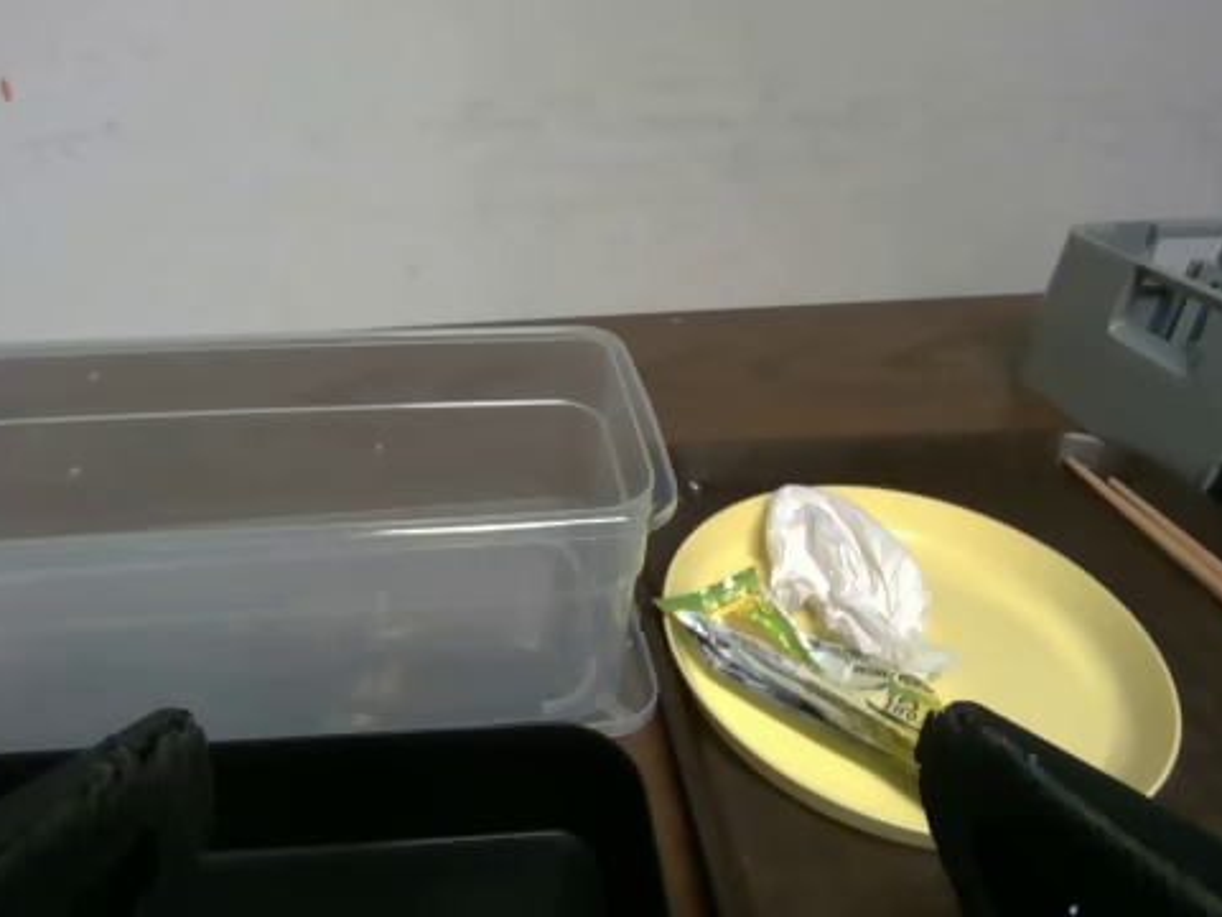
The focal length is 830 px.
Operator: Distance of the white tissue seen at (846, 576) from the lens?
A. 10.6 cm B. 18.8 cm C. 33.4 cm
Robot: C
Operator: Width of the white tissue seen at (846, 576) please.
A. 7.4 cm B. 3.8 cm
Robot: A
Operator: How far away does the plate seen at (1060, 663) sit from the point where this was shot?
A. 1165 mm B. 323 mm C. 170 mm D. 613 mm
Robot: B
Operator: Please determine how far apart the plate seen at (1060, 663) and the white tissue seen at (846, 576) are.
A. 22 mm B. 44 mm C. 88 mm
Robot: C
